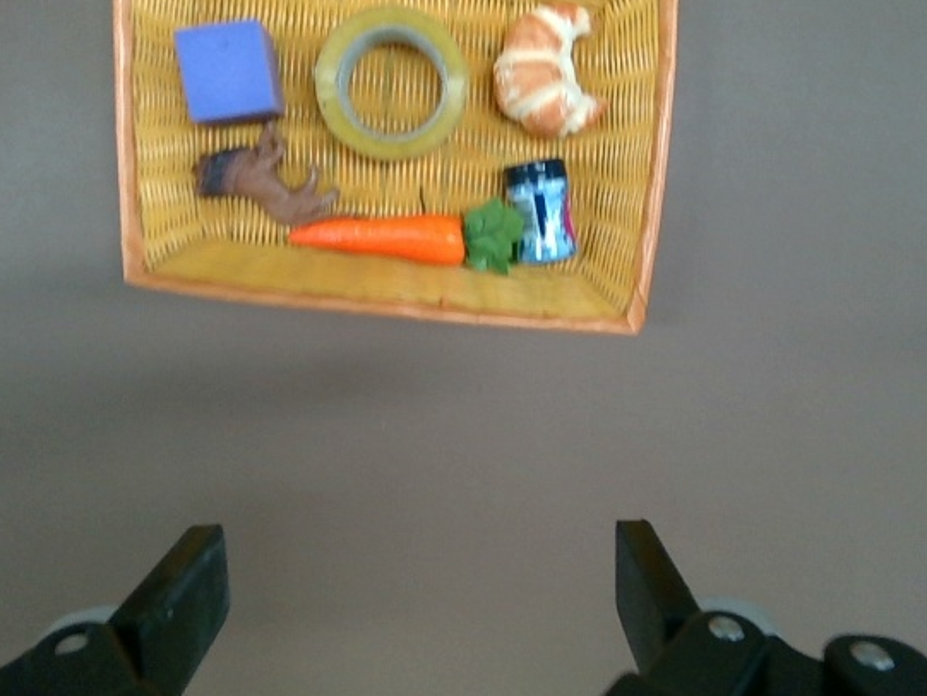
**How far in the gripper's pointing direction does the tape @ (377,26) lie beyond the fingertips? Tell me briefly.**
About 13.6 in.

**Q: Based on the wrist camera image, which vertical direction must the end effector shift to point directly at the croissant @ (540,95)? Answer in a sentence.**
Nudge it up.

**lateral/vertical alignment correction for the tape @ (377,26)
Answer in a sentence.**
The move is 2.0 in left and 8.4 in up.

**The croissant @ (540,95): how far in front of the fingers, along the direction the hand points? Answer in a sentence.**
That'd be 13.9 in.

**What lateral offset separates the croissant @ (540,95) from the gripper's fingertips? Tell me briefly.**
Best guess: 2.7 in right.

